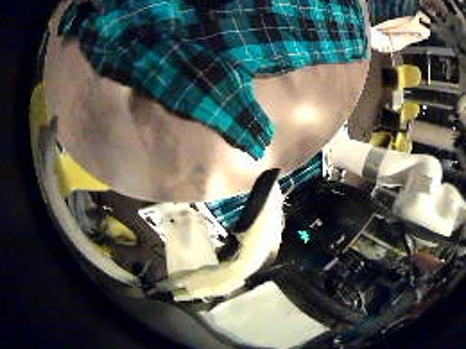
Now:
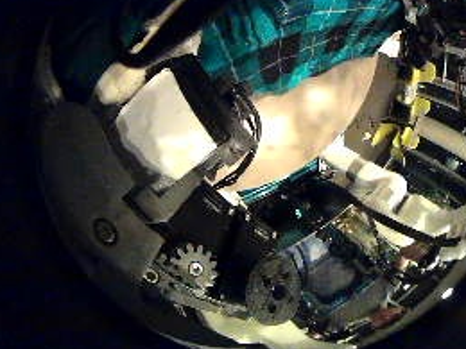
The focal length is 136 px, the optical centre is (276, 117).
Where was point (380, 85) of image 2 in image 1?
[368, 93]
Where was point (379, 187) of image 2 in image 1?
[411, 177]
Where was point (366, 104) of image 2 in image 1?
[356, 113]
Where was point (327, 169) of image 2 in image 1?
[333, 172]
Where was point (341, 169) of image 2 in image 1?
[354, 166]
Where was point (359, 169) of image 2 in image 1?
[379, 160]
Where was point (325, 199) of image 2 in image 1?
[338, 211]
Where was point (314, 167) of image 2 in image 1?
[317, 171]
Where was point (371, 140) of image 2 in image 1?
hidden
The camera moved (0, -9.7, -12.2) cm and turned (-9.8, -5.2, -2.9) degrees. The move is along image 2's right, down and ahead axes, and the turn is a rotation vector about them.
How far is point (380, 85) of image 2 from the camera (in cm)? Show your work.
In image 1: (368, 93)
Lens distortion: too large to triangulate
Estimated depth ≈ 183.3 cm
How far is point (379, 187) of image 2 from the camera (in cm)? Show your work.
In image 1: (411, 177)
Lens distortion: too large to triangulate
Estimated depth ≈ 31.1 cm
